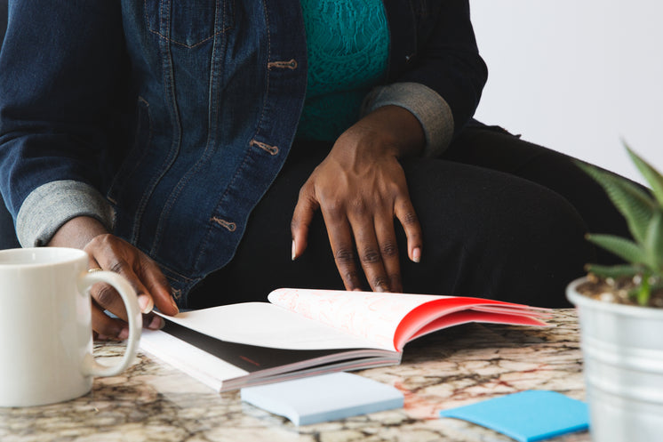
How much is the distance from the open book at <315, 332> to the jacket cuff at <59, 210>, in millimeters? approximately 297 millimeters
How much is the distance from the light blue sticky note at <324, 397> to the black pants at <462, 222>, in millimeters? approximately 346 millimeters
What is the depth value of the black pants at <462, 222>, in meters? approximately 1.004 meters
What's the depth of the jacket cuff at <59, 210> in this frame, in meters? approximately 0.984 meters
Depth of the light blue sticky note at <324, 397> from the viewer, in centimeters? approximately 69.7 centimeters
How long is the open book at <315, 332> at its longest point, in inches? approximately 11.2 inches
